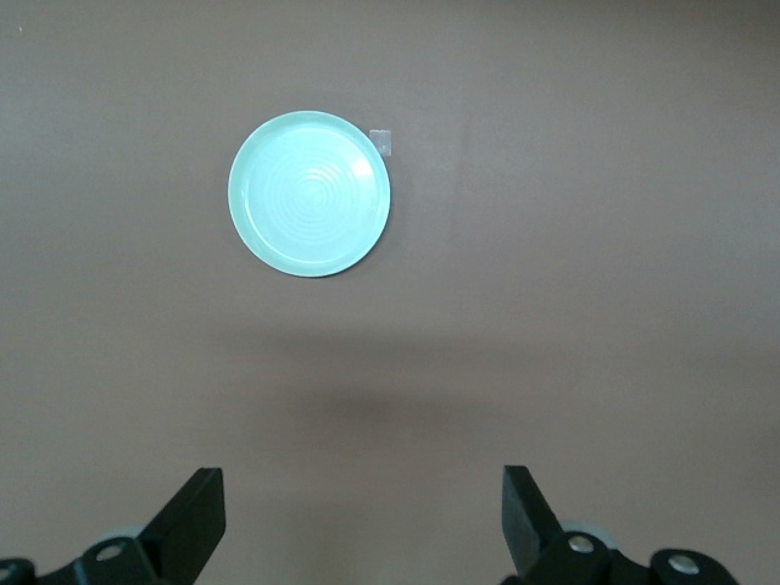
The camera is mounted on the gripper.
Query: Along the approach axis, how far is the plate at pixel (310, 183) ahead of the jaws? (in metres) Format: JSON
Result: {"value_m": 0.400}
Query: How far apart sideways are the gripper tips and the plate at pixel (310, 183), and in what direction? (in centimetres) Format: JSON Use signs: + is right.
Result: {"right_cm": -8.8}
